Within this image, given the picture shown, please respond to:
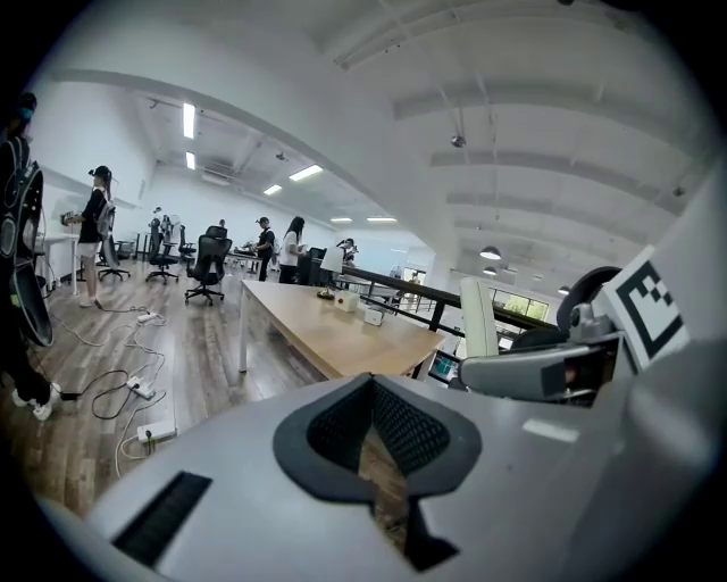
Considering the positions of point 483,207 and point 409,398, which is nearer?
point 409,398

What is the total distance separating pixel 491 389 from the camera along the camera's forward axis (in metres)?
0.104

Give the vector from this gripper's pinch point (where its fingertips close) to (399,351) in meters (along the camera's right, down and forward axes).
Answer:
(0.124, 0.186, 0.531)

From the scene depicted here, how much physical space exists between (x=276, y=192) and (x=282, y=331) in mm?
6304

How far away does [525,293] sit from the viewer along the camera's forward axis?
4.424 metres

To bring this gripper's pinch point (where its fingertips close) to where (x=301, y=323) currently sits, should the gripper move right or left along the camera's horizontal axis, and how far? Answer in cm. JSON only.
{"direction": "left", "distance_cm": 26.6}

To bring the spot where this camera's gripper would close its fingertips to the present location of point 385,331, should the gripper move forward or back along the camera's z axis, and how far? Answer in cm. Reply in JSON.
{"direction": "forward", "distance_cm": 73.0}

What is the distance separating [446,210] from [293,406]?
533.9cm

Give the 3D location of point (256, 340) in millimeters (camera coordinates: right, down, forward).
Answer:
(-1236, 566, 1716)

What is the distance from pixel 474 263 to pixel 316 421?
654.8 centimetres

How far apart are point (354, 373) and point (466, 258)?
20.648 ft

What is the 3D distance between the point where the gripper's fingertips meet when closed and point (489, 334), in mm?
106

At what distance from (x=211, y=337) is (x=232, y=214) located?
475.8 centimetres

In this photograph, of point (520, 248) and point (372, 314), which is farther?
point (520, 248)

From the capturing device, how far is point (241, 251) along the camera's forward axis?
3164mm

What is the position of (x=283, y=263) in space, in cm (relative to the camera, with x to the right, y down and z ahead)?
(-123.4, -41.4, 243.0)

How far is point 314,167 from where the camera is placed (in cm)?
308.0

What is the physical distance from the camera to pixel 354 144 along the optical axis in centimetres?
183.9

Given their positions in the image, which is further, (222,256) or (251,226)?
(251,226)

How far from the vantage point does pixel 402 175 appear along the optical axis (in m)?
2.746

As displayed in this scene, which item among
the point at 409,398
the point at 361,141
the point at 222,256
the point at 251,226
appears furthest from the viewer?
the point at 251,226

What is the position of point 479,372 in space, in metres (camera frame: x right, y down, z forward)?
(0.091, 0.065, 0.114)

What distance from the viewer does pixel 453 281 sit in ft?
19.129

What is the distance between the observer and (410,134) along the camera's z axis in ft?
7.844

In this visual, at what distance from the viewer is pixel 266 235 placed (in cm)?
335.8

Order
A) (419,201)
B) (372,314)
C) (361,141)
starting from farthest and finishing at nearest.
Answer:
1. (419,201)
2. (361,141)
3. (372,314)

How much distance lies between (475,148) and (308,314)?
3915 mm
